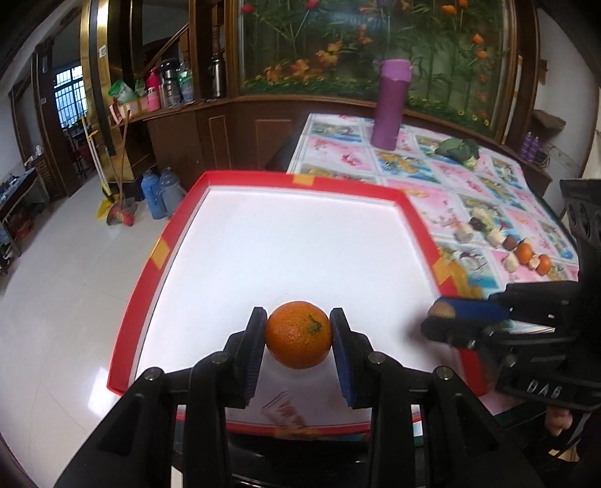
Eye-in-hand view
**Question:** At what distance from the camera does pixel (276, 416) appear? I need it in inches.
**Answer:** 4.7

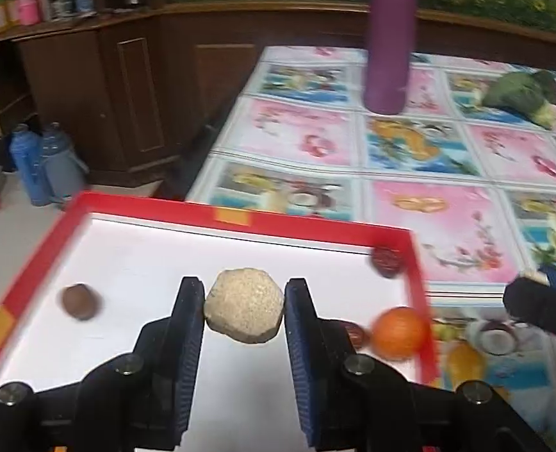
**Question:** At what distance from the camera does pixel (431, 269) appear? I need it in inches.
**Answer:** 11.6

